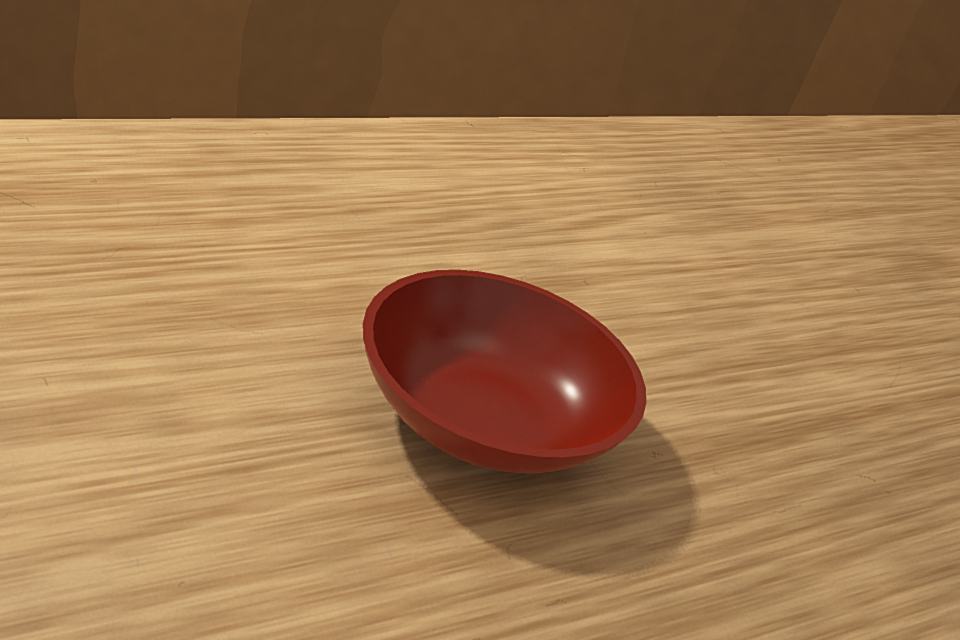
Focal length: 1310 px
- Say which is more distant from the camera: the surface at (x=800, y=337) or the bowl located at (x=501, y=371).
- The surface at (x=800, y=337)
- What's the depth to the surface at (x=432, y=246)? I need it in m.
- 0.459 metres
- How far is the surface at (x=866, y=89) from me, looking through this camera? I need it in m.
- 0.942 metres
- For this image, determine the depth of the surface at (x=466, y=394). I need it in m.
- 0.388 metres
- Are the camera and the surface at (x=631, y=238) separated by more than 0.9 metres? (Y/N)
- N
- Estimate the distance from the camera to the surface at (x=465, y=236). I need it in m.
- 0.470 metres
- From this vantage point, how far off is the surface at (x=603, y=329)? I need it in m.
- 0.401 metres
